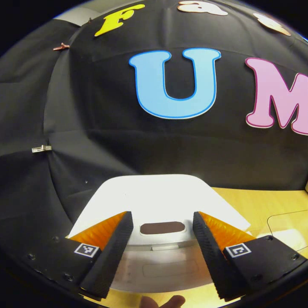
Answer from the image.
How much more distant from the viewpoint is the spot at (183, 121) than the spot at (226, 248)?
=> 16.2 inches.
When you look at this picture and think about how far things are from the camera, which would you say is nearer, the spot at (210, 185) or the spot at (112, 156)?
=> The spot at (210, 185).
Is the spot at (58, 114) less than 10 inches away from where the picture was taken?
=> No.
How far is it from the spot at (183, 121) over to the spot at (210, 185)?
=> 14.0 inches.
